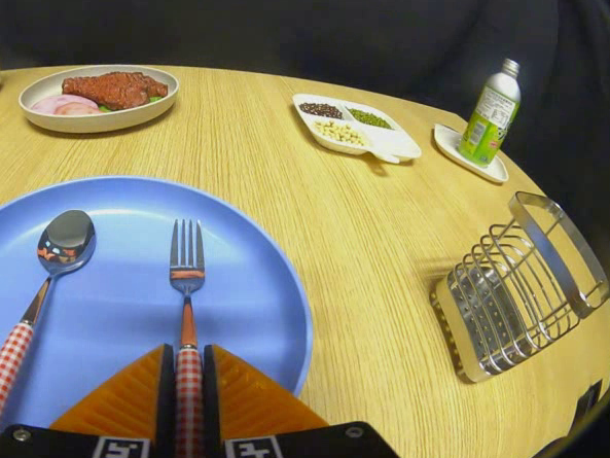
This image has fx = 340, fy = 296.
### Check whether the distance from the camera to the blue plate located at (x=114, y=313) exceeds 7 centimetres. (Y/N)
Y

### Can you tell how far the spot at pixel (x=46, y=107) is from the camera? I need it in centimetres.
Looks like 27.2 centimetres.

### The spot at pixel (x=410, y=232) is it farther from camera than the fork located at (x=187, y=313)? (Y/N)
Y

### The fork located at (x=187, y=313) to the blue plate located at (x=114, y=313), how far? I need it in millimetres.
41 millimetres

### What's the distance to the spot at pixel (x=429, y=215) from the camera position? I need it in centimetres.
Roughly 32.9 centimetres.

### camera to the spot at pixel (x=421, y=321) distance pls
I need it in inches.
About 8.8 inches from the camera.

